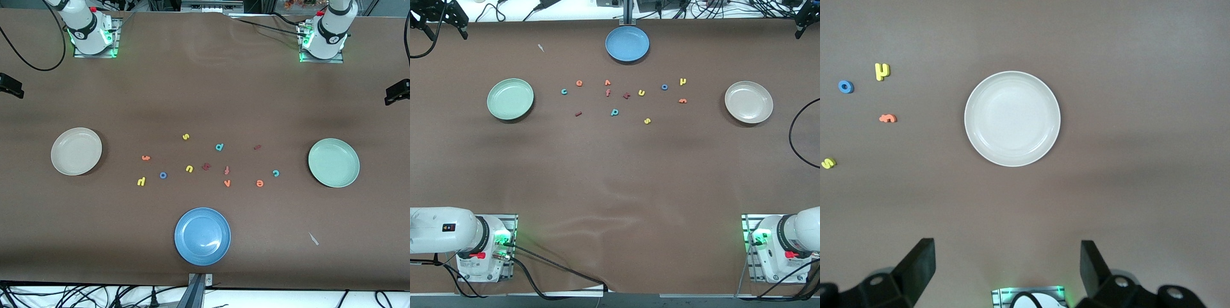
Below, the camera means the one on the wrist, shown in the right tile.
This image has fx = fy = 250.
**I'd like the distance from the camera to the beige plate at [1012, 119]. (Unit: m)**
The beige plate at [1012, 119] sits about 0.53 metres away.

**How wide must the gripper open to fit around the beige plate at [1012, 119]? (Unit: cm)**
Probably around 20 centimetres.

